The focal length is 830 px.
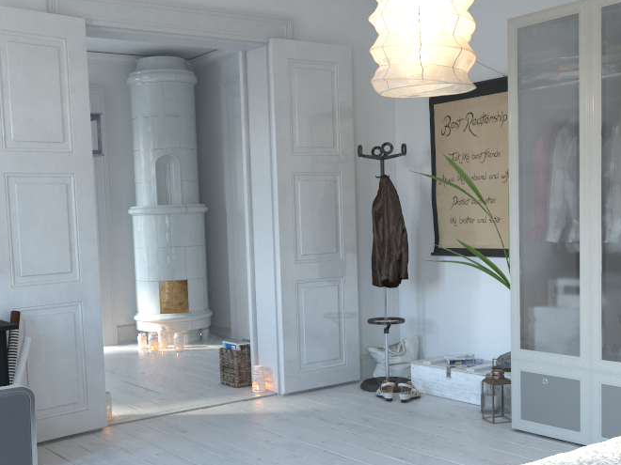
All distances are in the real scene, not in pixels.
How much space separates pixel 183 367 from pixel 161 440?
2214 millimetres

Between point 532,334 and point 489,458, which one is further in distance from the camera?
point 532,334

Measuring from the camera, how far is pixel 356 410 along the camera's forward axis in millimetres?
5064

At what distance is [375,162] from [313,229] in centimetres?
80

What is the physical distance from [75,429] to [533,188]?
13.8 ft

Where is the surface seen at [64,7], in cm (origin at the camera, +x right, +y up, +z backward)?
(-137, 125, -465)

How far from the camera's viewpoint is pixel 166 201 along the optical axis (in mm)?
7961

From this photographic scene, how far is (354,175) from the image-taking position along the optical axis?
19.3 feet

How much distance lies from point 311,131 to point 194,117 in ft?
8.97

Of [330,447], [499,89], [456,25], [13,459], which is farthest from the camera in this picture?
[499,89]

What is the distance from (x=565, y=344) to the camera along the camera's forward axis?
6.50 metres

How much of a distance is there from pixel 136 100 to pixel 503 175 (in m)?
3.90

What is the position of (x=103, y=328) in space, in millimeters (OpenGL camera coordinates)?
(-2005, -929, -7957)

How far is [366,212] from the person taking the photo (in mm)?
6059

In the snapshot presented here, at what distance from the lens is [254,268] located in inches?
228

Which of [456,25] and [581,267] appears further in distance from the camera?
[581,267]

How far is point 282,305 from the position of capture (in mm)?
5496

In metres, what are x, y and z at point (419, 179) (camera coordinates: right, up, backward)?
(0.77, 0.37, -6.06)

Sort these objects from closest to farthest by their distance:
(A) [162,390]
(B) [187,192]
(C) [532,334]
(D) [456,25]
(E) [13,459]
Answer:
(E) [13,459] < (D) [456,25] < (A) [162,390] < (C) [532,334] < (B) [187,192]

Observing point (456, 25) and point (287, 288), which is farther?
point (287, 288)

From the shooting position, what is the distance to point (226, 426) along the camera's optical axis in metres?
4.74

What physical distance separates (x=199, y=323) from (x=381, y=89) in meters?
5.56

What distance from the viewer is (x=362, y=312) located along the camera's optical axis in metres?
6.04
